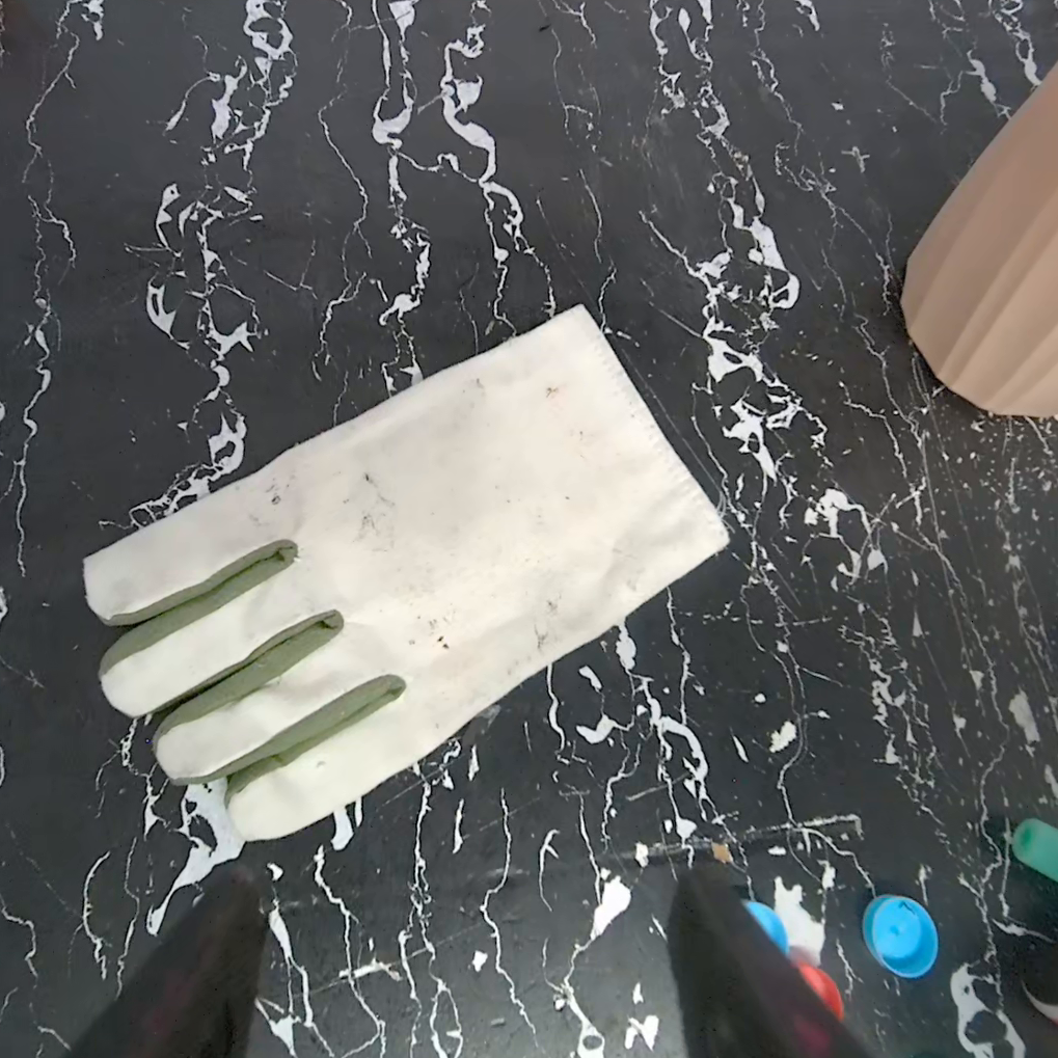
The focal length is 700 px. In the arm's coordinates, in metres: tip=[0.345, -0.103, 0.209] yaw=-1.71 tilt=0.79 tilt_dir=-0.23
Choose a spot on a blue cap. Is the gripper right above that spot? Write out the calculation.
Blue cap: pixel (900, 932)
Spot straight below the gripper: (430, 811)
Error right in the image ≈ 0.188 m
Error up in the image ≈ -0.044 m
Image right, in the arm's axes = (cos(yaw), sin(yaw)) = (cos(-1.71), sin(-1.71)) = (-0.139, -0.990)
Image up, in the arm's axes = (-sin(yaw), cos(yaw)) = (0.990, -0.139)
Move = error right × image right + error up × image up = 0.188 × (-0.139, -0.990) + (-0.044) × (0.990, -0.139) = (-0.070, -0.180) m
Target = tip + move = (0.345, -0.103) + (-0.070, -0.180) = (0.275, -0.283) m
Length of the move = √((-0.070)² + (-0.180)²) = 0.193 m
Lined up (within 0.02 m)? 0.193 ≥ 0.02, so no
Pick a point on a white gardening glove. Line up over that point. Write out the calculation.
White gardening glove: pixel (457, 535)
Spot straight below the gripper: (430, 811)
Error right in the image ≈ 0.010 m
Error up in the image ≈ 0.105 m
Image right, in the arm's axes = (cos(yaw), sin(yaw)) = (cos(-1.71), sin(-1.71)) = (-0.139, -0.990)
Image up, in the arm's axes = (-sin(yaw), cos(yaw)) = (0.990, -0.139)
Move = error right × image right + error up × image up = 0.010 × (-0.139, -0.990) + 0.105 × (0.990, -0.139) = (0.103, -0.024) m
Target = tip + move = (0.345, -0.103) + (0.103, -0.024) = (0.448, -0.127) m
Length of the move = √(0.103² + (-0.024)²) = 0.106 m
Lined up before the move (within 0.02 m)? 0.106 ≥ 0.02, so no
